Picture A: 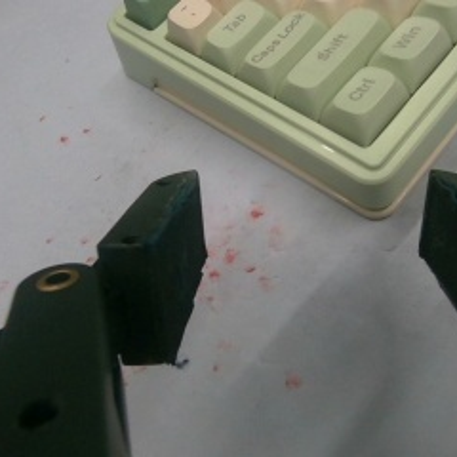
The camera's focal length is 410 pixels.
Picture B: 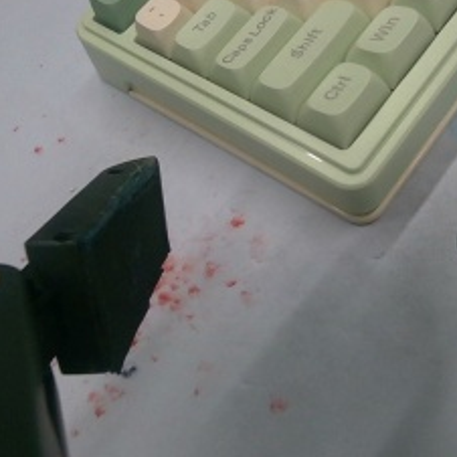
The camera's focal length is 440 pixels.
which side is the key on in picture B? right
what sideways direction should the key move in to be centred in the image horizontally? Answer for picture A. left
